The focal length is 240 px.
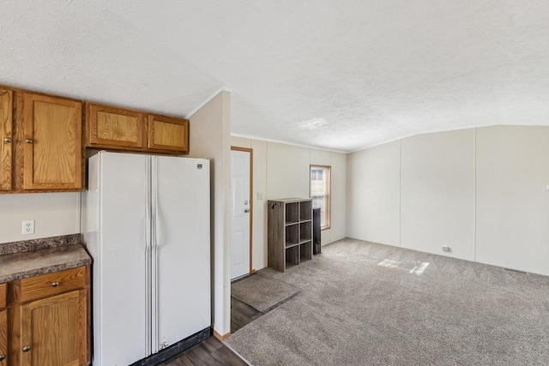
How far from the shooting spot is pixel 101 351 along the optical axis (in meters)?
1.73

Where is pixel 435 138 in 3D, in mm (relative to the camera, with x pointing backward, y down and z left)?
(-4707, -882, -3182)

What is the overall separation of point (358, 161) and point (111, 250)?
5394mm

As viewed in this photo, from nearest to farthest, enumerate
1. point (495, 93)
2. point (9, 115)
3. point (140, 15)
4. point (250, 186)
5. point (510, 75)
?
point (140, 15) → point (9, 115) → point (510, 75) → point (495, 93) → point (250, 186)

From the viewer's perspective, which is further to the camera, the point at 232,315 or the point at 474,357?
the point at 232,315

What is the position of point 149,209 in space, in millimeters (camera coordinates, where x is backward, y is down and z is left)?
(-1918, 214, 1006)

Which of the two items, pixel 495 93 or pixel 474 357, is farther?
pixel 495 93

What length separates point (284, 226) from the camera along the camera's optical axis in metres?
3.87

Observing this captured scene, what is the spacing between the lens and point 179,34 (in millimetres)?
1516

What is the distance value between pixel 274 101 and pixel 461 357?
2978 millimetres

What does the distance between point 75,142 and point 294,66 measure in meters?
1.98

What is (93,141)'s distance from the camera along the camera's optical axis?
212cm

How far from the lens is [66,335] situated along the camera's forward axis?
1.75 m

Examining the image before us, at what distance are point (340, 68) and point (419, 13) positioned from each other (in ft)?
2.28

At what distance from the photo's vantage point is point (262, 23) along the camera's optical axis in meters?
1.48

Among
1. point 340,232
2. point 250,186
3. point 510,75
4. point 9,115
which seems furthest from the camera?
point 340,232

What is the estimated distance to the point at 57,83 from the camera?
1852 millimetres

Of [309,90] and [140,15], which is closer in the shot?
[140,15]

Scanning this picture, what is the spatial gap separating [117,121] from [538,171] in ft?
19.3

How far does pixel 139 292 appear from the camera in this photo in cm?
188

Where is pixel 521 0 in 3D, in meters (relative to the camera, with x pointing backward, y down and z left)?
(-1.36, -1.04, -1.41)

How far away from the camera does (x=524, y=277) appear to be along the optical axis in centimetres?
366

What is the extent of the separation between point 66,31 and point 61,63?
0.38 m
